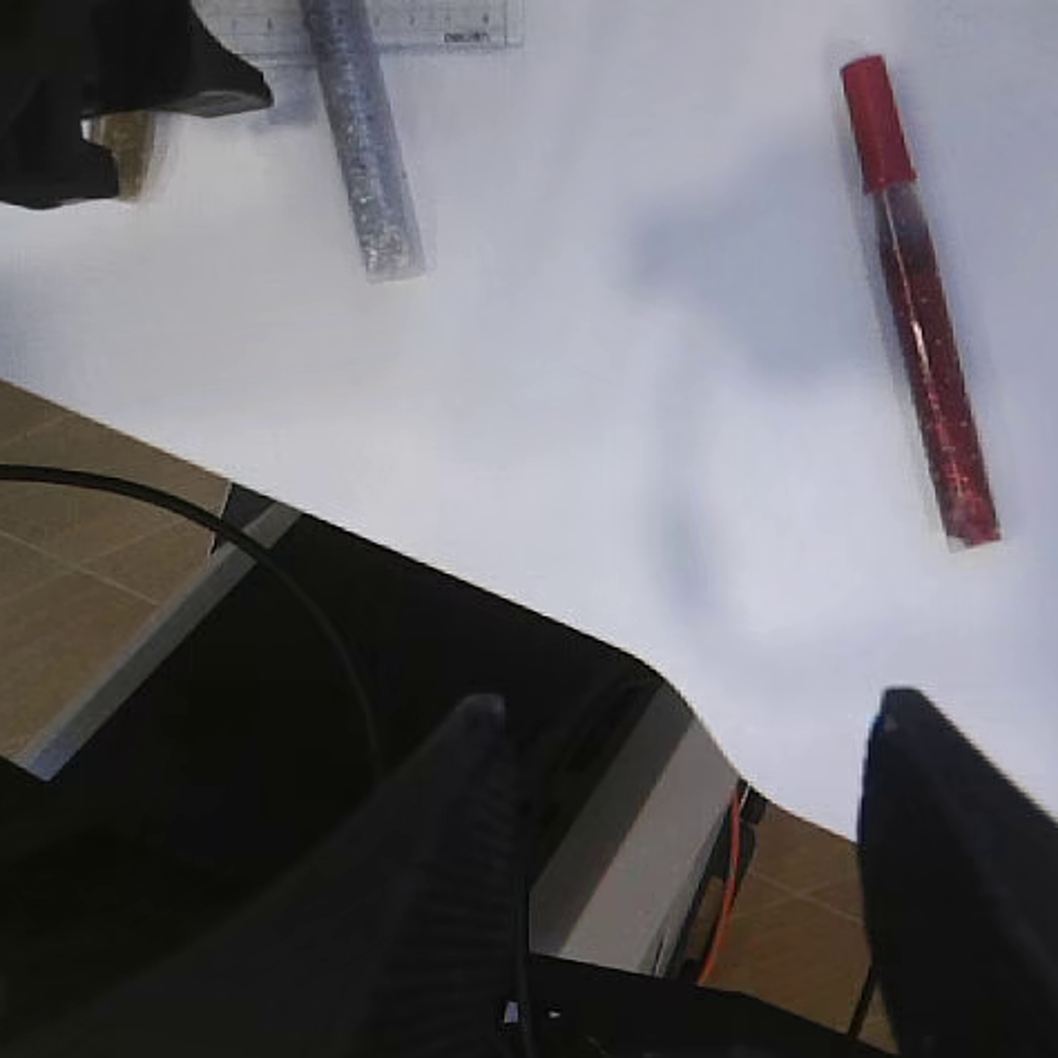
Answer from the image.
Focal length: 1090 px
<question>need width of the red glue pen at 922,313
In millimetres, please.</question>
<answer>14 mm.</answer>
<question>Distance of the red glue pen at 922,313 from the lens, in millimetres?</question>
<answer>286 mm.</answer>
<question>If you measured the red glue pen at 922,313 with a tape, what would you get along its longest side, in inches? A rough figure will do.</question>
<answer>5 in.</answer>
